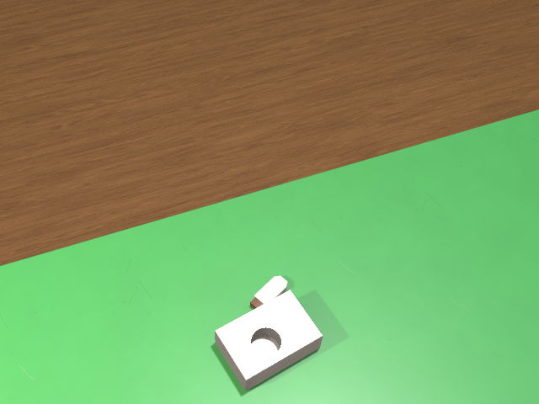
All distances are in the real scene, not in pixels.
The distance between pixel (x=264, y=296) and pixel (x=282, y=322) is 5 centimeters.
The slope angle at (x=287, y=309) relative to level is 0 deg.
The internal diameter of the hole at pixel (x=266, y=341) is 3 centimeters.
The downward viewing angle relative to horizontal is 56 deg.
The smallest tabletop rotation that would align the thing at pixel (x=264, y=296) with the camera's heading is 39 deg.
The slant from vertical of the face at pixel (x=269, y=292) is 90 deg.
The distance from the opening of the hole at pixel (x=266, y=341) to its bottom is 2 centimeters.
